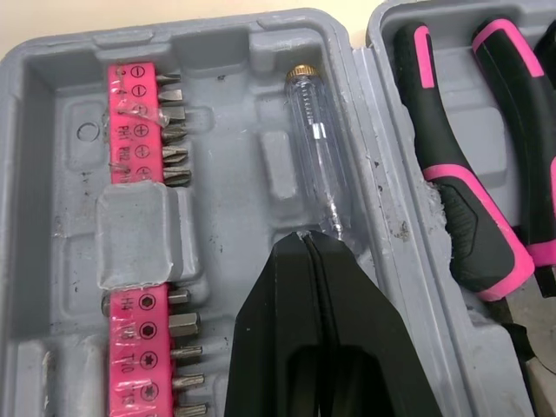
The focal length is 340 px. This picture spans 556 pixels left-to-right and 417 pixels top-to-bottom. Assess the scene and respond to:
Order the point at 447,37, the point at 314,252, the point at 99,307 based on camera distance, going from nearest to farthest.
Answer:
the point at 314,252, the point at 99,307, the point at 447,37

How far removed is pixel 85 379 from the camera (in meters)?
0.090

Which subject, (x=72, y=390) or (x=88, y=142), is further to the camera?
(x=88, y=142)

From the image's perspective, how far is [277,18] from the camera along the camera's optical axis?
118 mm

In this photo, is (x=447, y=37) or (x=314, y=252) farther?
(x=447, y=37)

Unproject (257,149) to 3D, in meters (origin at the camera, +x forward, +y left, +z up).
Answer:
(0.122, 0.008, 0.022)

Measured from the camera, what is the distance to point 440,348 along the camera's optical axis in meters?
0.091

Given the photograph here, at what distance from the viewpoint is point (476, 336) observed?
94mm

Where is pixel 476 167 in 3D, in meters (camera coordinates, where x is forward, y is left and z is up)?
(0.119, -0.069, 0.015)

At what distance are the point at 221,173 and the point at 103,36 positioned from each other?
0.199ft

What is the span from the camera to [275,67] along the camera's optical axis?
12.3 cm

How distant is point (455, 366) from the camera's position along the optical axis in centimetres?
9.1

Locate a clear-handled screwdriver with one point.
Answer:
[314,143]

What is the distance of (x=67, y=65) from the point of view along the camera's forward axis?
119 millimetres

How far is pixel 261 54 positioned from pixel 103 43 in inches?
2.11

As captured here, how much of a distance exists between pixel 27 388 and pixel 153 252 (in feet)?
0.154

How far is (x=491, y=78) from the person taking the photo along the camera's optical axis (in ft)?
0.420

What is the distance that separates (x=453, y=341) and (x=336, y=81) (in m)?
0.086
